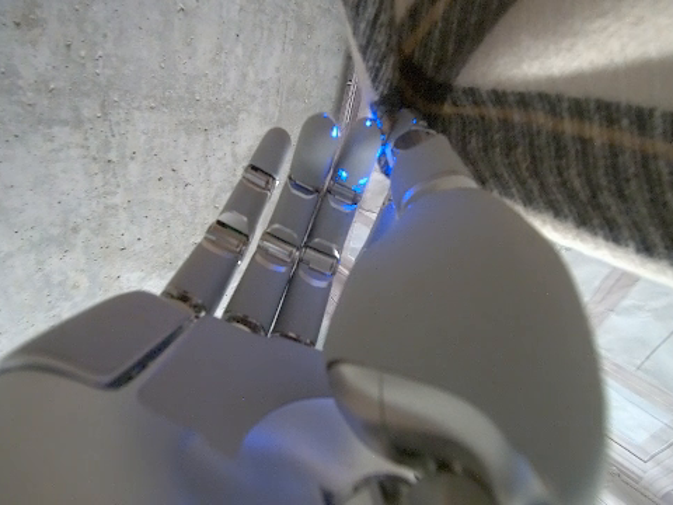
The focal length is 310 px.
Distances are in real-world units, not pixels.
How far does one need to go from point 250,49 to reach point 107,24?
24.5cm

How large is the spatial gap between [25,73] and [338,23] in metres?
0.614

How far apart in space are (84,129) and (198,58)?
0.212 m

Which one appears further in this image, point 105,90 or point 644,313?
point 644,313

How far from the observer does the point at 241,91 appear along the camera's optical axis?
2.046 feet

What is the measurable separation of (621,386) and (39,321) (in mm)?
1043

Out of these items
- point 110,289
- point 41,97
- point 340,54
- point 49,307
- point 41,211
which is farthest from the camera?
point 340,54

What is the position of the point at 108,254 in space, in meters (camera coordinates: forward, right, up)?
(0.545, -0.417, -0.004)

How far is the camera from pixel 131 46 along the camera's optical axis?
17.62 inches

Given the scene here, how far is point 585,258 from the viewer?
59.3 cm

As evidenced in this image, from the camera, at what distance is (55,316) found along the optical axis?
20.31 inches

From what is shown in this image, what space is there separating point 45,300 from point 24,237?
0.114m

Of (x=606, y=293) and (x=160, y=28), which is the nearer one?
(x=160, y=28)

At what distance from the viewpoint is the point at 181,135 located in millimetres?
561

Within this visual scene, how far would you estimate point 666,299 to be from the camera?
541mm

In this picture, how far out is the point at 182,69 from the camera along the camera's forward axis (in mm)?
517

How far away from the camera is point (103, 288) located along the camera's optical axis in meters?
0.563

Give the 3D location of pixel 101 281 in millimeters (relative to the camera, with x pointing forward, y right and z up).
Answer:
(555, -439, -50)

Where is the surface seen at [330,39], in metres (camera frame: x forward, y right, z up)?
(0.749, -0.017, 0.460)

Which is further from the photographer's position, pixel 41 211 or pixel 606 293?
pixel 606 293

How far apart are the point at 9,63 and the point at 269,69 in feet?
1.361

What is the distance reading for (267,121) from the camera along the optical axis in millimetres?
707

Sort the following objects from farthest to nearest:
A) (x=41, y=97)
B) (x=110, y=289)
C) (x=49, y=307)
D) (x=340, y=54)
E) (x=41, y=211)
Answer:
(x=340, y=54), (x=110, y=289), (x=49, y=307), (x=41, y=211), (x=41, y=97)
